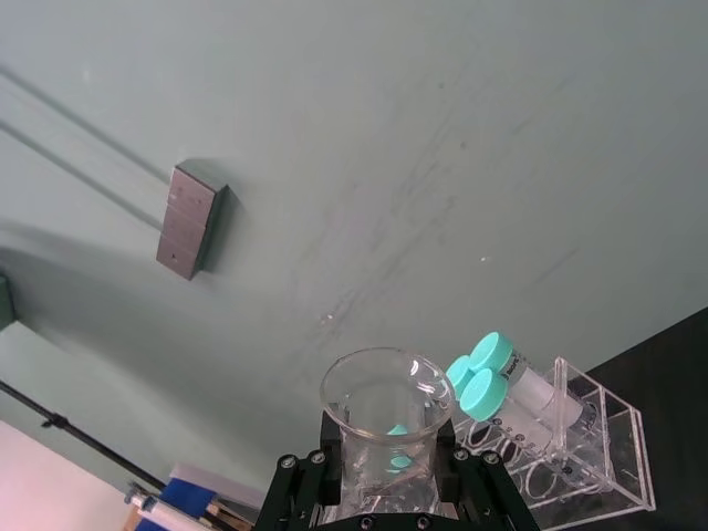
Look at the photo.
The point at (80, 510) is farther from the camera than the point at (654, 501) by 1.829 m.
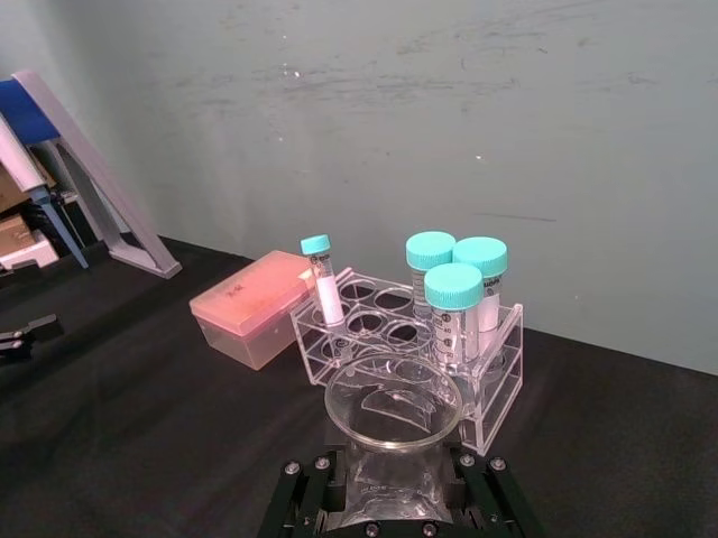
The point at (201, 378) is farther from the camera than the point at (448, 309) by 0.159 m.
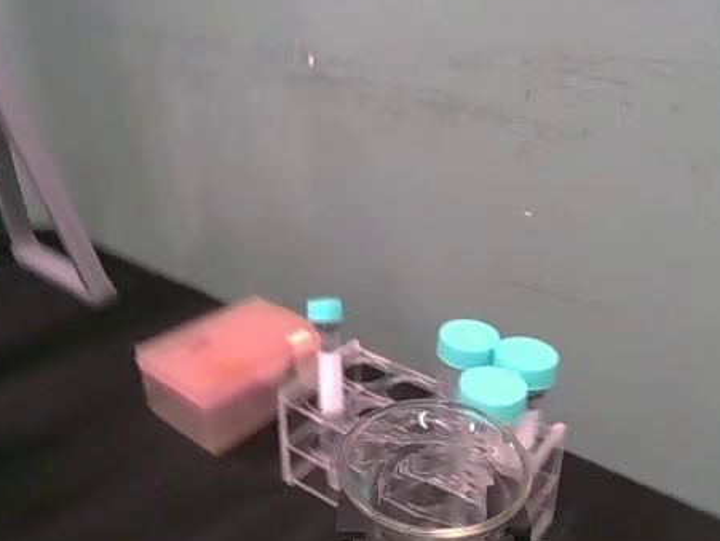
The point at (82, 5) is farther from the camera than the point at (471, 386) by 0.801 m.
